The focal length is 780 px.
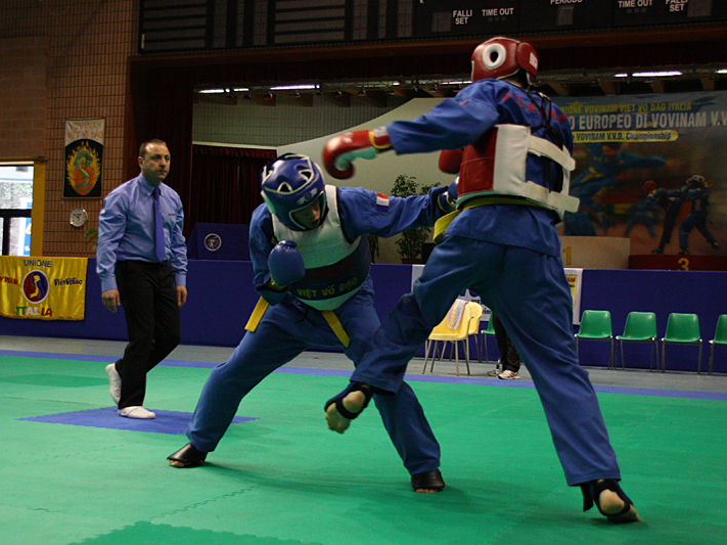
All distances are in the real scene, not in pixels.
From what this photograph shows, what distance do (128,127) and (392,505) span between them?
43.7 feet

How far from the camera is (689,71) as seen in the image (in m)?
13.0

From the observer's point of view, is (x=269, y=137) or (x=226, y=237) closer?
(x=226, y=237)

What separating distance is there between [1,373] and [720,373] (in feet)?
27.6

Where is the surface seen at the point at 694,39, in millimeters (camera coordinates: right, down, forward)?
(4978, -3503, 11695)

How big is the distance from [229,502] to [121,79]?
13.3 metres

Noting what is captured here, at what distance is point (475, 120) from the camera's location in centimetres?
279

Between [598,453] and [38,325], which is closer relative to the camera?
[598,453]

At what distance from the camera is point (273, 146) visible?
20.6 metres

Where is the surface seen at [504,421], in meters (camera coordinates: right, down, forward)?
(0.99, 1.05, 5.48)

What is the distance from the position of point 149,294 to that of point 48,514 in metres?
2.40

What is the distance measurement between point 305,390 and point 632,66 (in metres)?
8.59

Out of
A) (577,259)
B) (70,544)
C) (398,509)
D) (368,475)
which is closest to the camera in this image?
(70,544)

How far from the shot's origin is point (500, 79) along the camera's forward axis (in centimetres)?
311

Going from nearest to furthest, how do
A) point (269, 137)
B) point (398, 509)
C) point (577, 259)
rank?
point (398, 509) < point (577, 259) < point (269, 137)

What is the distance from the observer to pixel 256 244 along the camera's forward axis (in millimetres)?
3509

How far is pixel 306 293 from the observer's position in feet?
11.5

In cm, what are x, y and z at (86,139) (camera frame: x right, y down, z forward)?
(-537, -258, 1529)

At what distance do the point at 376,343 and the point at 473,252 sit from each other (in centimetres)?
51

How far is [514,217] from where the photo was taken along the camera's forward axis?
2945mm

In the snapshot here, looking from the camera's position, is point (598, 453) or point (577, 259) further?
point (577, 259)

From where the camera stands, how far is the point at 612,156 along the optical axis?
16223mm

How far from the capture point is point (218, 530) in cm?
271
